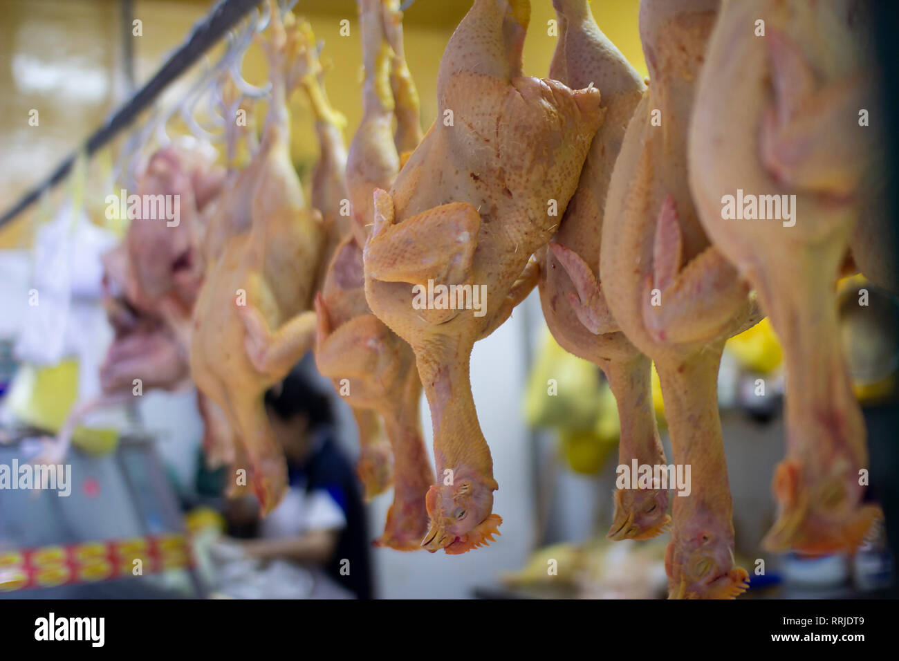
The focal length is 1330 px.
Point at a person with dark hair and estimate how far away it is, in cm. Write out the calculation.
Location: (314, 492)
Edge pixels: (291, 371), (335, 582)
Apparent size = sqrt((335 - 291)^2 + (582 - 371)^2) = 216 px
Actual size: about 75.0 cm
Depth = focal length * actual size / apparent size = 1330 * 75.0 / 216 = 461.8 cm
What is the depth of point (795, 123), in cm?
161.2
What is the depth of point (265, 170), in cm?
268.1
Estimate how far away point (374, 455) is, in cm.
259.2
